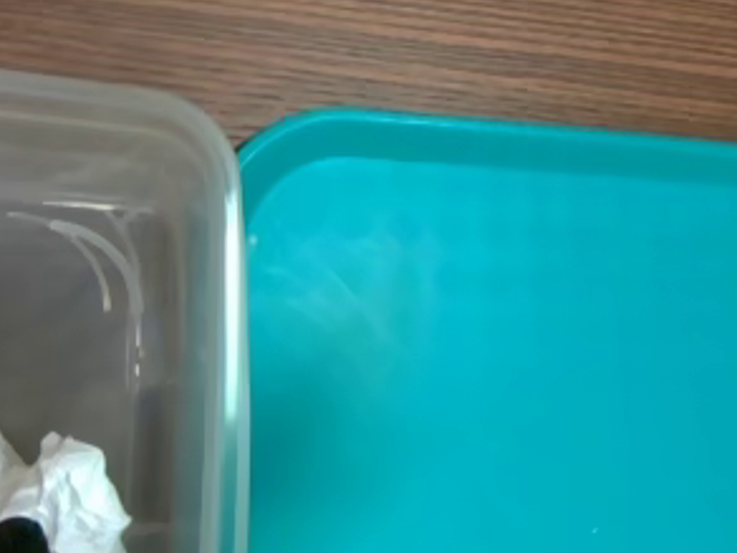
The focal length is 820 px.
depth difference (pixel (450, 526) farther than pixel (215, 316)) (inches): 4.5
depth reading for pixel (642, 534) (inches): 12.3
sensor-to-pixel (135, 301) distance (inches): 10.8
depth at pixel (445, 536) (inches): 11.6
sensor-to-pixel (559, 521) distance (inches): 12.0
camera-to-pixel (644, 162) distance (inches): 12.3
